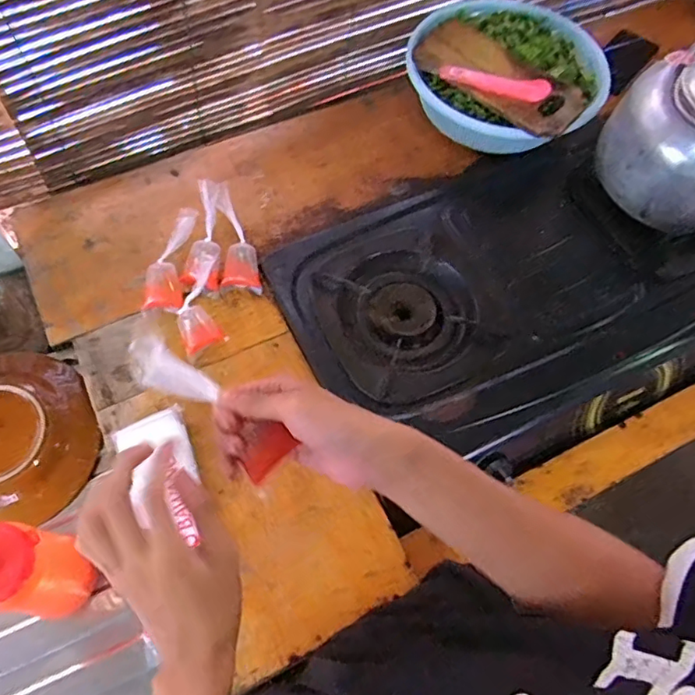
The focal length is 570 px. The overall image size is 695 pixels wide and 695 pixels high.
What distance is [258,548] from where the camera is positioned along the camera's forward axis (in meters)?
0.60

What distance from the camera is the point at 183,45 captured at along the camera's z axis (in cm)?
70.6

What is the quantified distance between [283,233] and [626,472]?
1.691ft

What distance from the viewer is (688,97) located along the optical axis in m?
0.66

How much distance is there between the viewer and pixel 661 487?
1.86 meters

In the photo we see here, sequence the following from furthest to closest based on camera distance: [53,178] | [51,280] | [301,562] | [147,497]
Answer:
[53,178], [51,280], [301,562], [147,497]

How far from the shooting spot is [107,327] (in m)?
0.69

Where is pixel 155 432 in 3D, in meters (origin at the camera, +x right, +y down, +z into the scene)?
(-0.209, 0.091, 0.615)

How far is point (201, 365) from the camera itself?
677 millimetres

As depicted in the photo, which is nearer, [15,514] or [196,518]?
[196,518]

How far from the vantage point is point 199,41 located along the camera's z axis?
71.0 cm

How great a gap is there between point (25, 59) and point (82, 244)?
0.725ft

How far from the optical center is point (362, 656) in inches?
19.06

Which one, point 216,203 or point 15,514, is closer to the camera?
point 15,514

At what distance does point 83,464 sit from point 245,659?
287 millimetres

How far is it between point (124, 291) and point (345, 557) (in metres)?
0.42

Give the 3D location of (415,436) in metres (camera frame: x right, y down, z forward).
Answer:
(0.048, 0.063, 0.419)

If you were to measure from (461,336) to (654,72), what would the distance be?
0.38 m

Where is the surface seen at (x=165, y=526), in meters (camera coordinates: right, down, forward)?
(-0.116, 0.113, 0.364)

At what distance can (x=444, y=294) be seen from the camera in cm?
73.5

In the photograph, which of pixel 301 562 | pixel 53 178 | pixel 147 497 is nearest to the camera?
pixel 147 497

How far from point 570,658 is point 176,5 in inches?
29.09

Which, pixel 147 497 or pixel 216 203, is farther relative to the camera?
pixel 216 203
